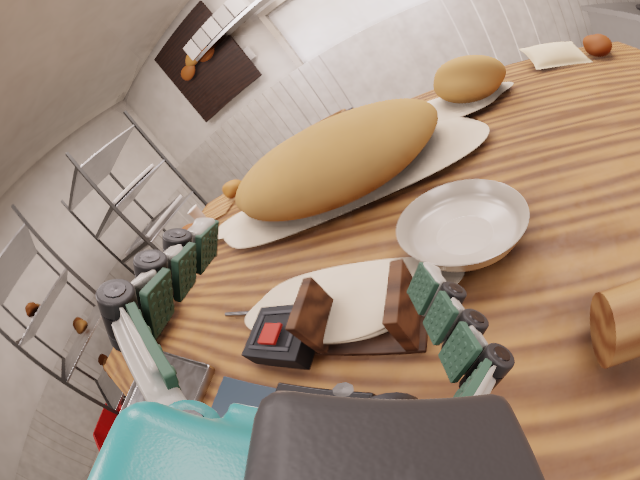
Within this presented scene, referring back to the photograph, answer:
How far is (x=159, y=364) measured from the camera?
5.4 cm

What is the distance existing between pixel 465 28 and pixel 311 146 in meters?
2.712

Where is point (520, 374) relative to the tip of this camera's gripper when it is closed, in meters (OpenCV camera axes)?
(0.250, 0.157, 0.088)

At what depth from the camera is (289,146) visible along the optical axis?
2.396 ft

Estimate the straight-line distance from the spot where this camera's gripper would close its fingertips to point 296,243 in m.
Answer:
0.625

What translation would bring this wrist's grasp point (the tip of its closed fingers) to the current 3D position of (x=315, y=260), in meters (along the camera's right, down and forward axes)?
(-0.010, 0.040, 0.510)

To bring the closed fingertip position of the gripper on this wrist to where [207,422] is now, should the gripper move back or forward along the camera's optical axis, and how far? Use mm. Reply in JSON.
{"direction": "back", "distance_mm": 115}

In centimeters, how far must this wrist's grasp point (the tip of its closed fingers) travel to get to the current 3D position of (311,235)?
60.5

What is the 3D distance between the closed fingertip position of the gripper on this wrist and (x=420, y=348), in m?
0.282

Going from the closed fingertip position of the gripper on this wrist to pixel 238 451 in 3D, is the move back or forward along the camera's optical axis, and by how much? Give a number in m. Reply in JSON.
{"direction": "back", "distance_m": 0.119}

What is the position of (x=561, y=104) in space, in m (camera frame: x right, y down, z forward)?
(0.702, -0.394, 0.477)

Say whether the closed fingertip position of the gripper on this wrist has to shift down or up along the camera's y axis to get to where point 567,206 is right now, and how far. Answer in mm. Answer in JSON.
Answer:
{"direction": "up", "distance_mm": 70}

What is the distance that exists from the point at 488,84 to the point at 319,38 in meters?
2.617

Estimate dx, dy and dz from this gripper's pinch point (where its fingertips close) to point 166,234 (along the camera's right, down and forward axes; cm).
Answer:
(-7.0, -1.3, -4.0)

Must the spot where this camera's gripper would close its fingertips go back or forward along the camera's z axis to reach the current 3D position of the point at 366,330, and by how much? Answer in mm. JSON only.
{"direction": "forward", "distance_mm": 248}

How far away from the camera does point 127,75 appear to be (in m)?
2.883

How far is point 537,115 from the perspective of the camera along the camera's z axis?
1.696 ft

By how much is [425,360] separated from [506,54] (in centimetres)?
320.1

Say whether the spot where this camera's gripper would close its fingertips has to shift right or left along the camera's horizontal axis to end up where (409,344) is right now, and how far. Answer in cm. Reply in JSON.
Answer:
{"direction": "right", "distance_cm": 12.2}

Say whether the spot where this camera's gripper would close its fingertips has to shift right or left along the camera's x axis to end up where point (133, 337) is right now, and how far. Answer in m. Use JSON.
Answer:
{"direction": "left", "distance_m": 0.051}
